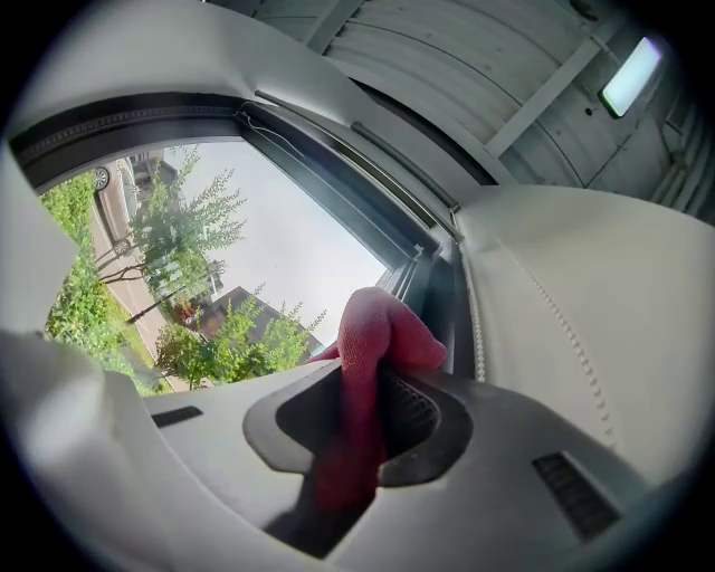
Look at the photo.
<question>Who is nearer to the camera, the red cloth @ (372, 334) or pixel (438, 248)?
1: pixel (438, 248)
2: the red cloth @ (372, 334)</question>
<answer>2: the red cloth @ (372, 334)</answer>
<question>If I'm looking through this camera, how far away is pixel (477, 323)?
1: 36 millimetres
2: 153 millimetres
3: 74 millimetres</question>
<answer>2: 153 millimetres</answer>
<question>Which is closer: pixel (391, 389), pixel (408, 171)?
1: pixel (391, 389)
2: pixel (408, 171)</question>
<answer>1: pixel (391, 389)</answer>
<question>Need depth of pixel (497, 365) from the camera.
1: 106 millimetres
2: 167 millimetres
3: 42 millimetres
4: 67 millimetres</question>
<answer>1: 106 millimetres</answer>
